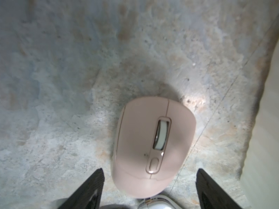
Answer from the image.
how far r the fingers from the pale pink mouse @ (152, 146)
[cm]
2.6 centimetres in a straight line.

